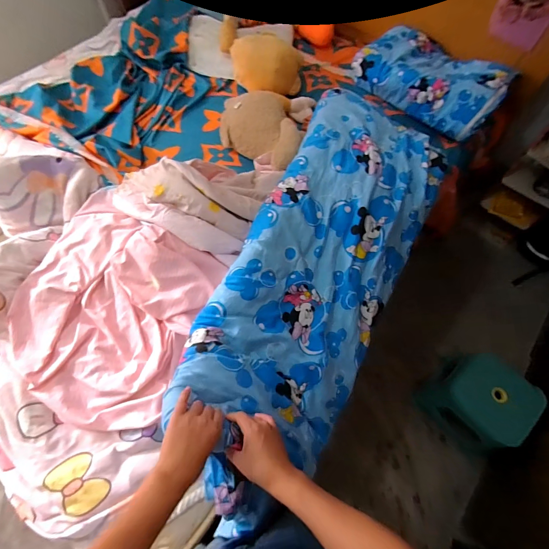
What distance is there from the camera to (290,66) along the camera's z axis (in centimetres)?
127.7

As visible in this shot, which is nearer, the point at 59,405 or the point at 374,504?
the point at 59,405

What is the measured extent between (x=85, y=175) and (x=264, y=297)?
2.475 ft

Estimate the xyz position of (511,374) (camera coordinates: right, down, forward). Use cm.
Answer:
(83.7, 35.3, 106.8)

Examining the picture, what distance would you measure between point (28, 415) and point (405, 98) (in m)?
1.625

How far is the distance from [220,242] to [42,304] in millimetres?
511

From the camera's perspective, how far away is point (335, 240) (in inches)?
33.36

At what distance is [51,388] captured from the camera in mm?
743

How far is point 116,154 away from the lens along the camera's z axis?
1093 millimetres

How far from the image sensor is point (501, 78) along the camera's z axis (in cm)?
115.9

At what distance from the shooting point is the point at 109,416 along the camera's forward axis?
0.736 meters

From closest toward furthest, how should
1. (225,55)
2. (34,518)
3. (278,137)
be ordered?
(34,518) < (278,137) < (225,55)

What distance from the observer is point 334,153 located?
0.906 m

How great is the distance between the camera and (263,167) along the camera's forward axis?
1039mm

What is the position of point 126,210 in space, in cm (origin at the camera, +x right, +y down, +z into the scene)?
(-42.8, -18.5, 87.8)

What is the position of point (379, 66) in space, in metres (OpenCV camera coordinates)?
(0.426, -0.843, 1.227)

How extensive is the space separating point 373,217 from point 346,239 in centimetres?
12.3

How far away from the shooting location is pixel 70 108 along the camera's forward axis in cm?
133.2

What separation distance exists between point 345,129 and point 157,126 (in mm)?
793

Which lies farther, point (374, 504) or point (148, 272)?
point (374, 504)

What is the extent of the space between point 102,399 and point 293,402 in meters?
0.470

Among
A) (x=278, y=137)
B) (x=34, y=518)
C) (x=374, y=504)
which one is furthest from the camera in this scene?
(x=374, y=504)

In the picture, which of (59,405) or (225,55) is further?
(225,55)
